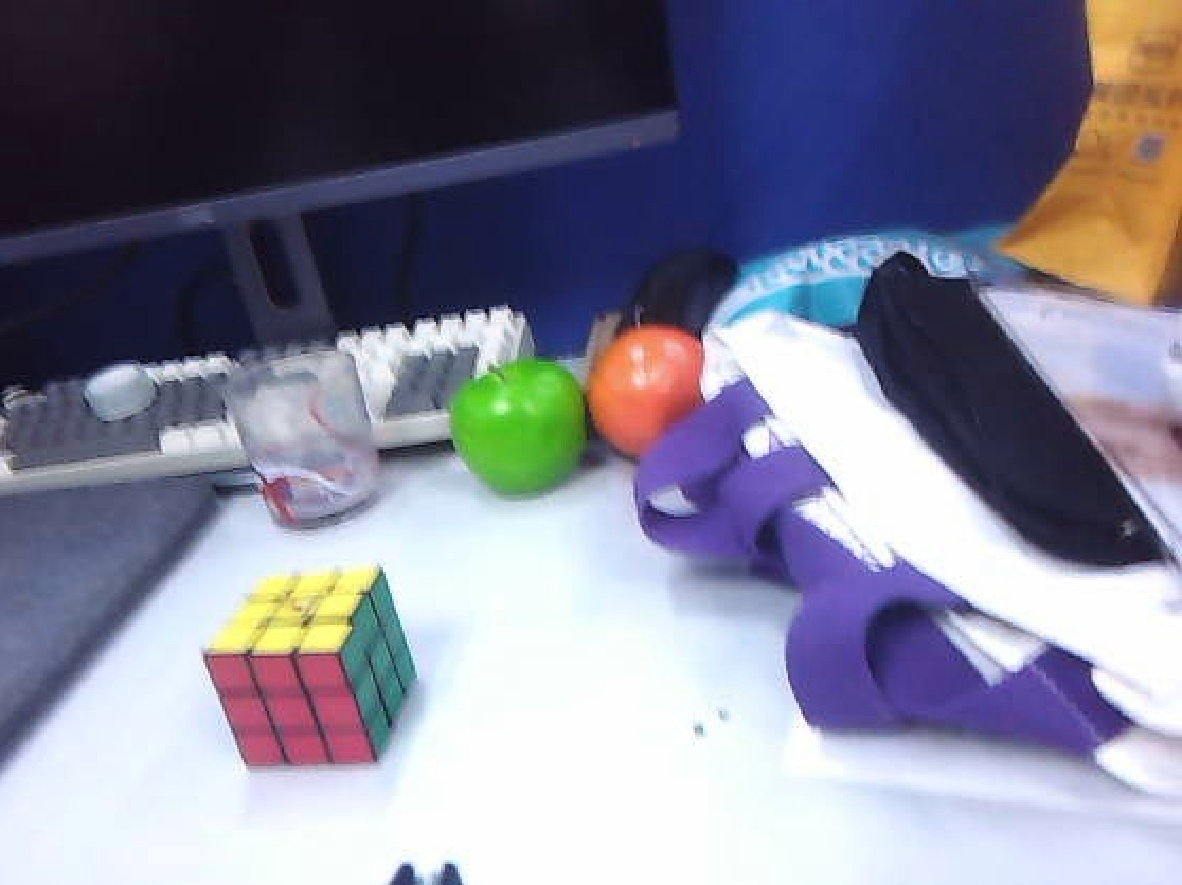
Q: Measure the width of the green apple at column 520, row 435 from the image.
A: Around 7.5 cm across.
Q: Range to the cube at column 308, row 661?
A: 35.2 cm.
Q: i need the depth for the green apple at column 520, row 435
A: 52.7 cm, roughly.
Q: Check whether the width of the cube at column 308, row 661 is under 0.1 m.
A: Yes
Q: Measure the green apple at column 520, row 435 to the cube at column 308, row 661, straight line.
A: The distance is about 21.4 cm.
